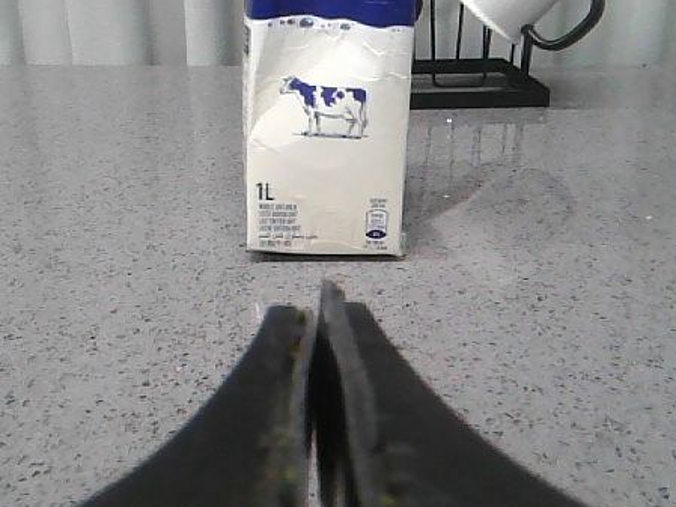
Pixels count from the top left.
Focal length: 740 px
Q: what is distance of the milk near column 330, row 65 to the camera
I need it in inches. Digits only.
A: 12.3
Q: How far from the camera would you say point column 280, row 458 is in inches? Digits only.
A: 2.9
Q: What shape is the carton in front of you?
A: It is a rectangular box shape.
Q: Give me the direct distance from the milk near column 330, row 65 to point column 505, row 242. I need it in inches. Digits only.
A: 5.2
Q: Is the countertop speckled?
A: Yes, it is.
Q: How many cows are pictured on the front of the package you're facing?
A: Just one.
